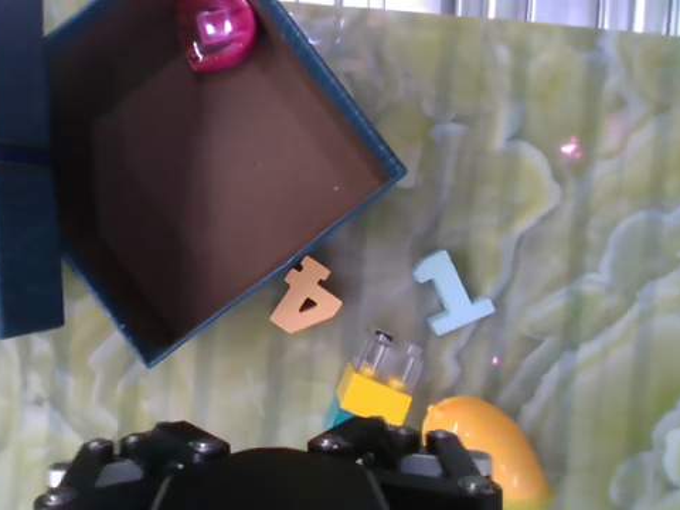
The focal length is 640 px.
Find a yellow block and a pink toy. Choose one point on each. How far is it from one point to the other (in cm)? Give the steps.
Yellow block: pixel (380, 386), depth ≈ 32.0 cm
Pink toy: pixel (217, 33), depth ≈ 33.1 cm
Offset in the image plane ≈ 19.8 cm
Depth offset = 33.1 − 32.0 = 1.1 cm
Distance = √(offset in the image plane² + depth offset²) = √(19.8² + 1.1²) = 19.8 cm
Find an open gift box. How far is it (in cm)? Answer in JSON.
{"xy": [381, 149], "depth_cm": 27.7}
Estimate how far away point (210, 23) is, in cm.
33.0
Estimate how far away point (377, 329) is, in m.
0.330
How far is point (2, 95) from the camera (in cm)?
26.2
